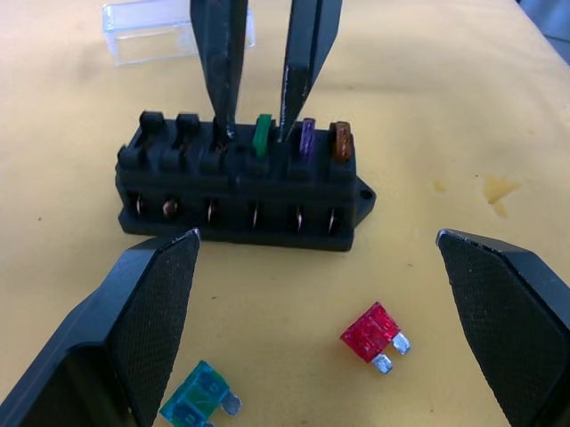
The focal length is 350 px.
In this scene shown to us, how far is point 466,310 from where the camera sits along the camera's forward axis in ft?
0.29

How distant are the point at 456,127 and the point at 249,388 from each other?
167 millimetres

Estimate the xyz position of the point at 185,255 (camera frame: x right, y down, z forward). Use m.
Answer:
(-0.025, 0.012, 0.091)

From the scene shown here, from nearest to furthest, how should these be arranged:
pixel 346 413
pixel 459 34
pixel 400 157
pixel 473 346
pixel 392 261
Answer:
pixel 473 346, pixel 346 413, pixel 392 261, pixel 400 157, pixel 459 34

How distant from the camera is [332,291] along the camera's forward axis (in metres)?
0.14

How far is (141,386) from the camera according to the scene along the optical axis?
0.213ft

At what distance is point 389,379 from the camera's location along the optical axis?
11.5 centimetres

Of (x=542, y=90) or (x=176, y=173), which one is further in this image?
(x=542, y=90)

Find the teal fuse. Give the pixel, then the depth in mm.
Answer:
(198, 401), 107 mm

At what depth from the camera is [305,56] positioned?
0.390ft

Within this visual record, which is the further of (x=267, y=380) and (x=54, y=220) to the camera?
(x=54, y=220)

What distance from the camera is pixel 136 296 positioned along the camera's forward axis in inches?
2.54

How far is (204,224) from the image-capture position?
0.15 metres

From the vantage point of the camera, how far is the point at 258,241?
145 millimetres

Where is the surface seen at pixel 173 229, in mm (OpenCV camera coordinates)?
(-46, 8, 148)

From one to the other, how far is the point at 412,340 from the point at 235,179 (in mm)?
86

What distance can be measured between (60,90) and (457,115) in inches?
9.43

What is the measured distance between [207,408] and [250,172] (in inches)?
3.16

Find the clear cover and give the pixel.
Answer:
[170,27]

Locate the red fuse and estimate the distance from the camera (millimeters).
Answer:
[374, 334], 120 millimeters
